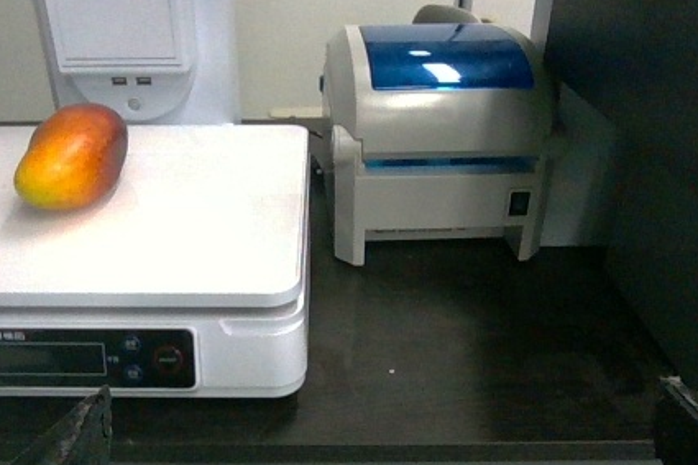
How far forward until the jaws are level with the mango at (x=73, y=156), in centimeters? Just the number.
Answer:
32.7
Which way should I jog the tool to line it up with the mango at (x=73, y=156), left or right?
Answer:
left
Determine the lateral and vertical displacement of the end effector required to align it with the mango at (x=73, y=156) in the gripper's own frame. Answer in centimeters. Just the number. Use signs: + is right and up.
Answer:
[-16.9, -8.6]
